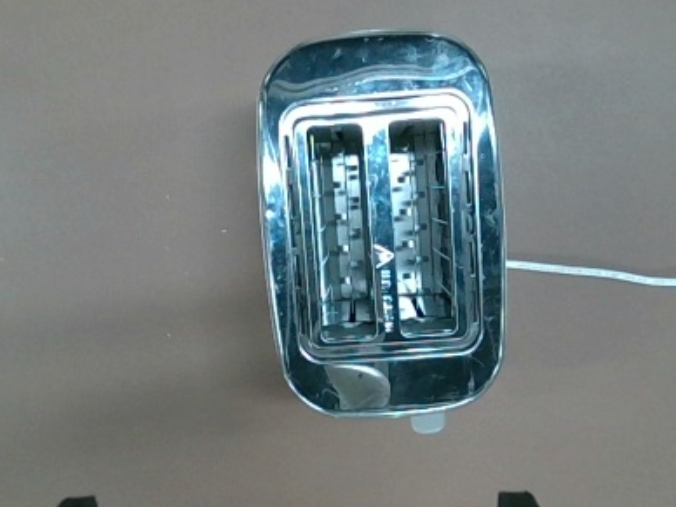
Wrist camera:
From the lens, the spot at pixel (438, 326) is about 45.2 cm away.
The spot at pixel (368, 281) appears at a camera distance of 45.0 cm.
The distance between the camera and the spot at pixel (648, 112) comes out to 59.2 cm.
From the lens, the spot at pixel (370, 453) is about 63.1 cm away.
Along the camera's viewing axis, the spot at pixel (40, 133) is 61.2 cm out.
